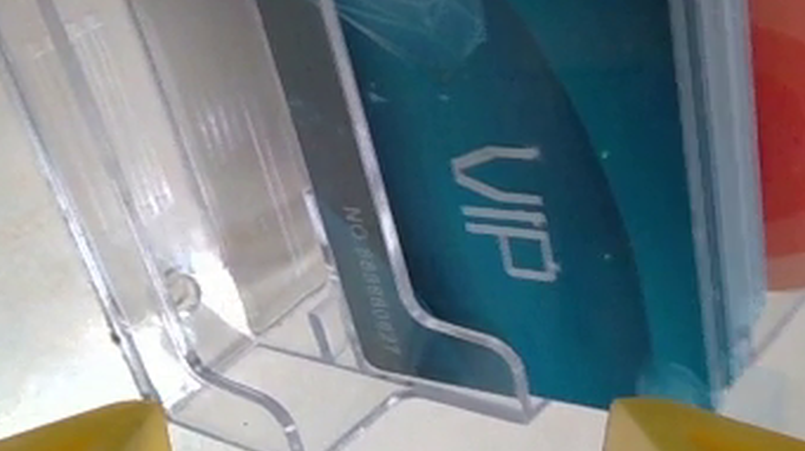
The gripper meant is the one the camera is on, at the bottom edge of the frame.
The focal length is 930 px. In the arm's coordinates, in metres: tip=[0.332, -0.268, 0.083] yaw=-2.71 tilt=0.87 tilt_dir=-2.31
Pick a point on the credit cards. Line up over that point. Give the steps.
Credit cards: at (513, 79)
Where the gripper would land: (66, 295)
Offset right in the picture ≈ 0.030 m
Offset up in the picture ≈ 0.034 m
Picture right, in the arm's axes = (cos(yaw), sin(yaw)) = (cos(-2.71), sin(-2.71)) = (-0.908, -0.418)
Picture up, in the arm's axes = (-sin(yaw), cos(yaw)) = (0.418, -0.908)
Move = offset right × picture right + offset up × picture up = 0.030 × (-0.908, -0.418) + 0.034 × (0.418, -0.908) = (-0.013, -0.043) m
Goal = tip + move = (0.332, -0.268) + (-0.013, -0.043) = (0.319, -0.311) m
Length of the move = √((-0.013)² + (-0.043)²) = 0.045 m
Lined up to begin with (within 0.02 m)? 0.045 ≥ 0.02, so no
